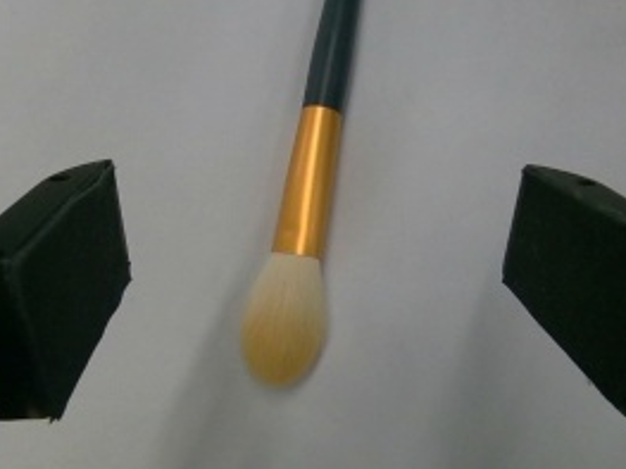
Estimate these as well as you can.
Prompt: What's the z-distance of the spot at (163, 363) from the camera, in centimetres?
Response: 15.6 centimetres

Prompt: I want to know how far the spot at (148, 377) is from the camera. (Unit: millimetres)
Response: 155 millimetres

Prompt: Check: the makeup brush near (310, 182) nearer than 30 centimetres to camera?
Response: yes

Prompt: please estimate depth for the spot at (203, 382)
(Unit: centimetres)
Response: 15.5 centimetres

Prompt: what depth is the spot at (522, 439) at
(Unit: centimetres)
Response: 15.3 centimetres

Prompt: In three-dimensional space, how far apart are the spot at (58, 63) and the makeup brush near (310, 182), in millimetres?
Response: 99 millimetres

